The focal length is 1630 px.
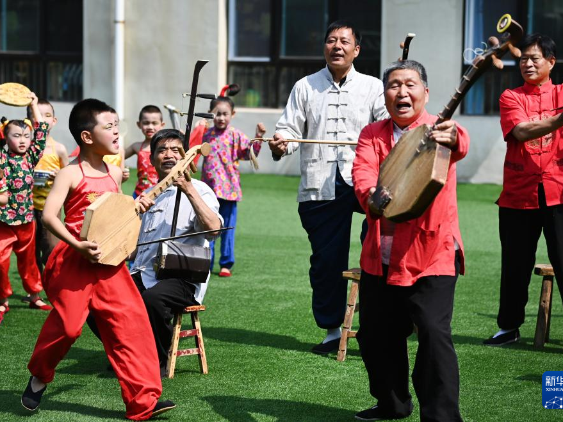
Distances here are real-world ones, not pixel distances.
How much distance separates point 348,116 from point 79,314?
3.12 metres

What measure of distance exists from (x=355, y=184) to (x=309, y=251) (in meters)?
10.3

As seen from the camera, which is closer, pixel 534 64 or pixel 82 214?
pixel 82 214

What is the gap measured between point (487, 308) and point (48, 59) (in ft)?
69.9

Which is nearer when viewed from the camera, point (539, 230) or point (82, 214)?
point (82, 214)

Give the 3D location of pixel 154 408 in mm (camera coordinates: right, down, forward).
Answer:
(-637, 991, 8163)

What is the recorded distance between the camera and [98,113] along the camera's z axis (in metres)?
8.57

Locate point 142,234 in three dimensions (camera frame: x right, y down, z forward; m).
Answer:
(-0.87, 0.15, 10.20)

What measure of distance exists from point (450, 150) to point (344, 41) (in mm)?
3813

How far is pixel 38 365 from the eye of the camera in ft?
27.2

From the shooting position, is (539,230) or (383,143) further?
(539,230)

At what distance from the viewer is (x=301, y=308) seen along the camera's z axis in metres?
13.1

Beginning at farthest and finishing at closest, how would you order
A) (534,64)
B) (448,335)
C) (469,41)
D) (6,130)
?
(469,41) > (6,130) > (534,64) > (448,335)

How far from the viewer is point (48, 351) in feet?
26.9

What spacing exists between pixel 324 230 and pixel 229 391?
6.06ft

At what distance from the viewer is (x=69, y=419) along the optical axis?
826cm

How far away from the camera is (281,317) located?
12.5 metres

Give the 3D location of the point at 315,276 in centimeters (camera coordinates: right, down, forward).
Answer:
(22, 43, 1071)

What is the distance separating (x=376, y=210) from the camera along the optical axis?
7.15 meters

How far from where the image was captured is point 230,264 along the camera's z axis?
15.8 meters

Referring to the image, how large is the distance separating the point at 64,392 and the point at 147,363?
3.31 feet

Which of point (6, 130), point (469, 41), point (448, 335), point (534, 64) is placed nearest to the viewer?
point (448, 335)

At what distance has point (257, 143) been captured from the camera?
15.2 meters
